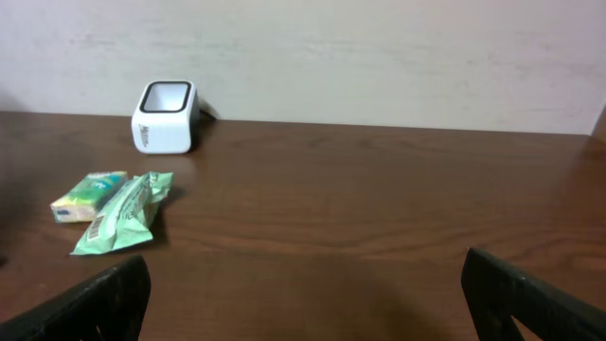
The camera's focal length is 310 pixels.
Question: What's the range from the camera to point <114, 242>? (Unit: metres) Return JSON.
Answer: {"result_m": 0.299}

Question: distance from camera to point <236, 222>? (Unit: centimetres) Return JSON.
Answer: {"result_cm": 35.4}

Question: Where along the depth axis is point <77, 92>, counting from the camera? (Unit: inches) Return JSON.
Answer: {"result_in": 23.3}

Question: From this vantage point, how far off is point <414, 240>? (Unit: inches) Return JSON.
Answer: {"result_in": 13.2}

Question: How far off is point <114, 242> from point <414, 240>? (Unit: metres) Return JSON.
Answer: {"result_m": 0.309}

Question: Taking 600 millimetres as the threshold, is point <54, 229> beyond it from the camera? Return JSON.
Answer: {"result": false}

